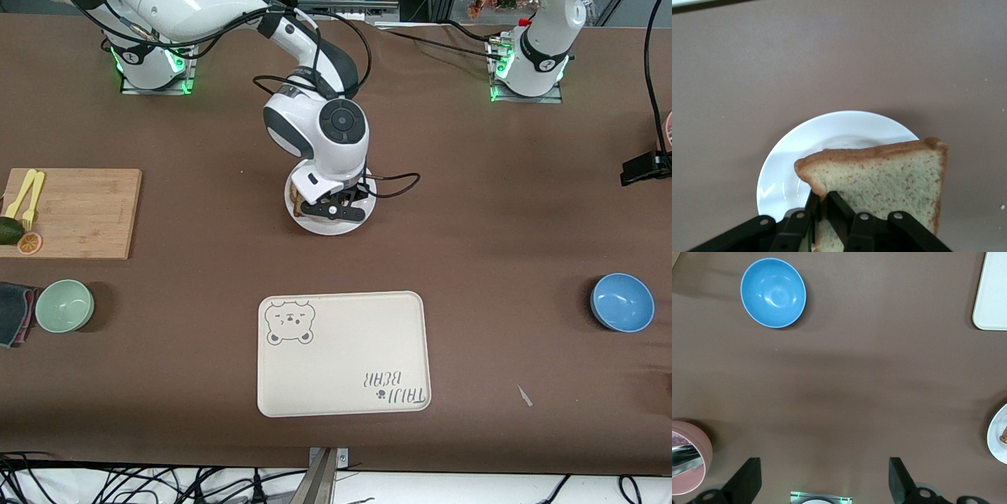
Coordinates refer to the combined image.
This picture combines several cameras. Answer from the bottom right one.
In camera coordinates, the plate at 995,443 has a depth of 58.2 cm.
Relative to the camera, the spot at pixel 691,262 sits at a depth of 47.3 cm.
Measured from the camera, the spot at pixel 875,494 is 66.3 cm away.
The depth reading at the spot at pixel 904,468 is 13.1 cm.
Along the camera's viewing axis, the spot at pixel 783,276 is 46.1 cm out.
